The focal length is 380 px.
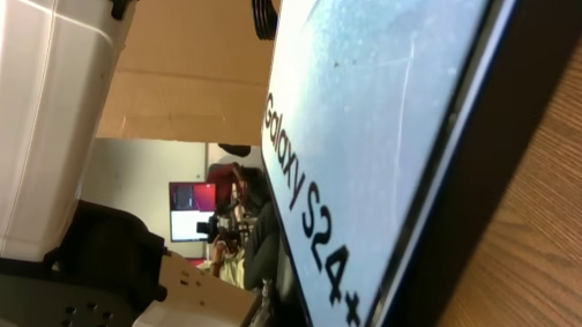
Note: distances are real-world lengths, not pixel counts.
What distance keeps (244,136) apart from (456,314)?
0.576m

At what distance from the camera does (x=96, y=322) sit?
0.282m

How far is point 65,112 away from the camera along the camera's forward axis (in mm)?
220

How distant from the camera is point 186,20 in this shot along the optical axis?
0.726 meters

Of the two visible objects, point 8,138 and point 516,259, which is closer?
point 8,138

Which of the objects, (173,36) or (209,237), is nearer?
(173,36)

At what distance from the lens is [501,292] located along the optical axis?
1.126 feet

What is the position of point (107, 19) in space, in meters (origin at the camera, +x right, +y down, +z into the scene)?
(-0.098, -0.077, 0.204)

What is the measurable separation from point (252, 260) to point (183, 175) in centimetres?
176.1

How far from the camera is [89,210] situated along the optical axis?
1.027ft

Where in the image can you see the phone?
[375, 114]

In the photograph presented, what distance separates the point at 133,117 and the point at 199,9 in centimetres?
25.3

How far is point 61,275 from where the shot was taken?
0.264 m

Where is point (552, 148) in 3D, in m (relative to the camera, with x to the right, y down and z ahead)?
(0.215, -0.012, 0.299)

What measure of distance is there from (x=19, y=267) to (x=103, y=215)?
73 millimetres

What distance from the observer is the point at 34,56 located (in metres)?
0.203

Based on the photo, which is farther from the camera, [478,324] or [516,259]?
[478,324]

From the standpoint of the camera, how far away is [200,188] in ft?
8.496
